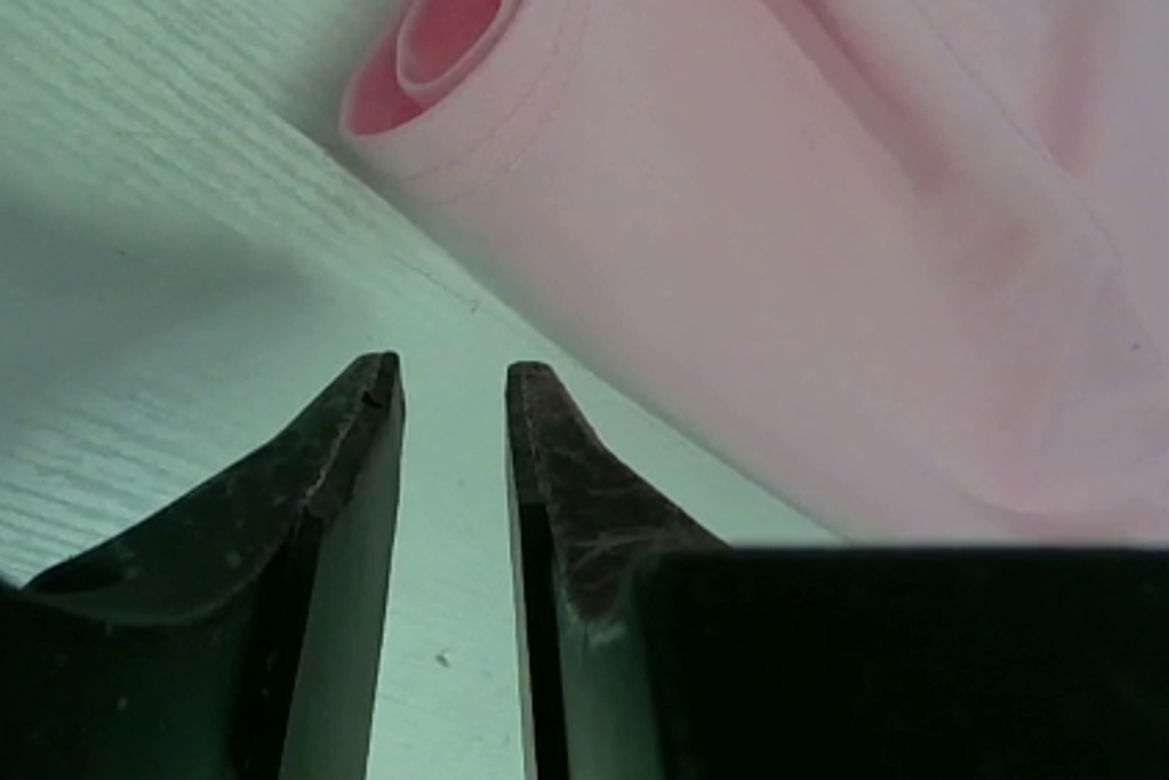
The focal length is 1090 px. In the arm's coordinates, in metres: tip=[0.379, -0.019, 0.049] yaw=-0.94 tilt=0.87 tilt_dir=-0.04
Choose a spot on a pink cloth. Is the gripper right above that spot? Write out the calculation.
Pink cloth: at (891, 62)
Going straight down, the gripper lands at: (346, 333)
Offset right in the picture ≈ 0.119 m
Offset up in the picture ≈ 0.039 m
Picture right, in the arm's axes = (cos(yaw), sin(yaw)) = (cos(-0.94), sin(-0.94)) = (0.590, -0.808)
Picture up, in the arm's axes = (-sin(yaw), cos(yaw)) = (0.808, 0.590)
Move = offset right × picture right + offset up × picture up = 0.119 × (0.590, -0.808) + 0.039 × (0.808, 0.590) = (0.102, -0.073) m
Goal = tip + move = (0.379, -0.019) + (0.102, -0.073) = (0.481, -0.092) m
Length of the move = √(0.102² + (-0.073)²) = 0.125 m
Lined up (within 0.02 m)? 0.125 ≥ 0.02, so no
